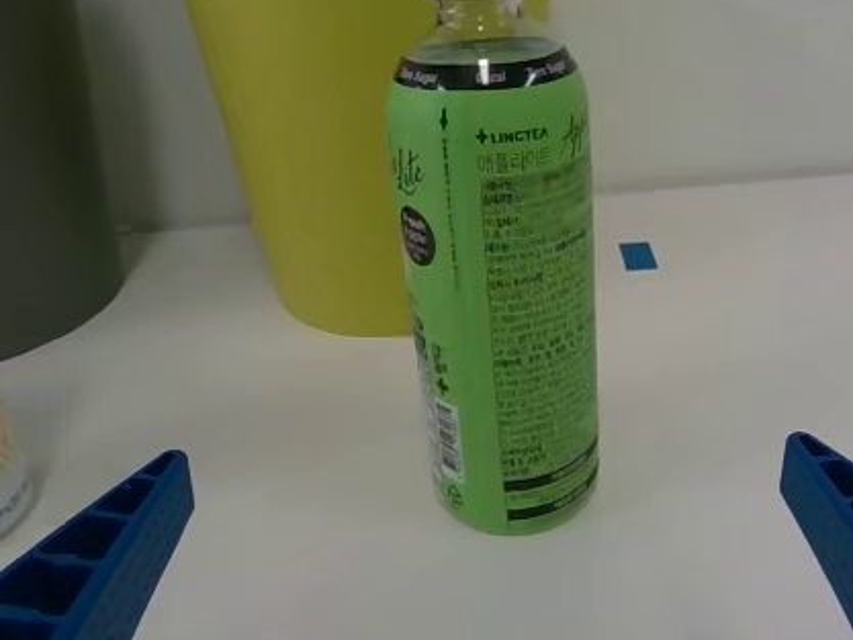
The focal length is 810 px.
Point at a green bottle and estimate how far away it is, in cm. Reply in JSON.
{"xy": [489, 142], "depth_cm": 22.3}
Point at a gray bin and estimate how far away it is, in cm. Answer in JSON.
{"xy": [60, 252], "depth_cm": 44.0}
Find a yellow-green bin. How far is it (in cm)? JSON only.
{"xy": [301, 7], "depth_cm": 34.2}
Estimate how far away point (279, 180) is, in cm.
39.5
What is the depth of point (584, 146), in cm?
24.3
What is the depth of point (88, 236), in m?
0.461
